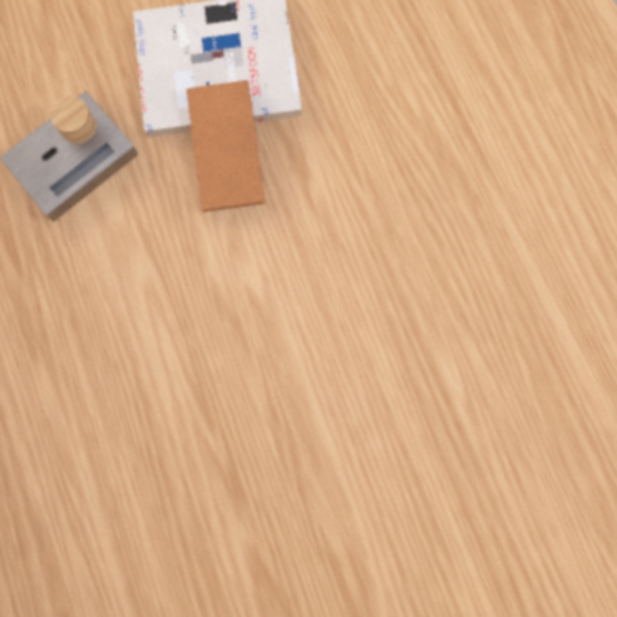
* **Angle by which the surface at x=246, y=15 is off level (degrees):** 0
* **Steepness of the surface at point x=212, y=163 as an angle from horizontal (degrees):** 11
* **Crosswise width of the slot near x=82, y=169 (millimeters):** 11
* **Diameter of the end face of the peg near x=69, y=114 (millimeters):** 29
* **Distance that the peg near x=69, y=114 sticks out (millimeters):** 24
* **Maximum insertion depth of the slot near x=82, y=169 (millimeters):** 10
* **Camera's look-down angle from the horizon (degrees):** 80
